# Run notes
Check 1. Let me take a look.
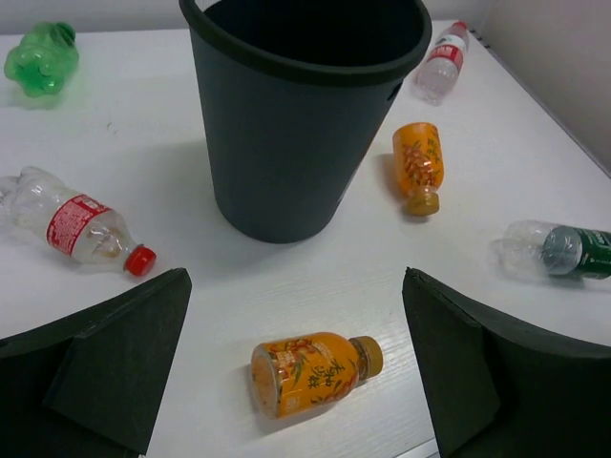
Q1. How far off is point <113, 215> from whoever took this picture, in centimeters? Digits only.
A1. 37.9

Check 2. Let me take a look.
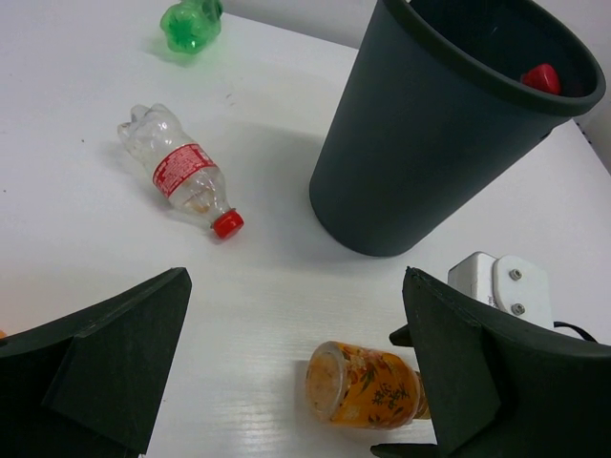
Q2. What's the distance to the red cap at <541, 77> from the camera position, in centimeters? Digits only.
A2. 30.6

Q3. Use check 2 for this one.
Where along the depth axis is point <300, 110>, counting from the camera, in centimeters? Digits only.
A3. 53.8

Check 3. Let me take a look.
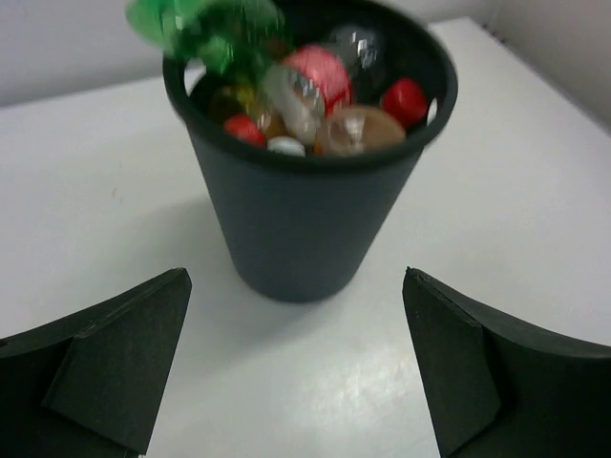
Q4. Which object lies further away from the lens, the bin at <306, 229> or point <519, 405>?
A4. bin at <306, 229>

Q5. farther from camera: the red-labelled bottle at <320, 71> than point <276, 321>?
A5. No.

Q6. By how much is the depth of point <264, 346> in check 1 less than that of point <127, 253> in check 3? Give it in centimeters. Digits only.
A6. 10.1

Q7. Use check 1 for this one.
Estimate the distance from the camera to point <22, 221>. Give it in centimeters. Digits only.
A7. 36.1

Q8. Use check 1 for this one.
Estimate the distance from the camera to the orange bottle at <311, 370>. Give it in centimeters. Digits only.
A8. 31.0

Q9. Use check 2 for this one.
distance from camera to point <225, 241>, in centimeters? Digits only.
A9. 38.5

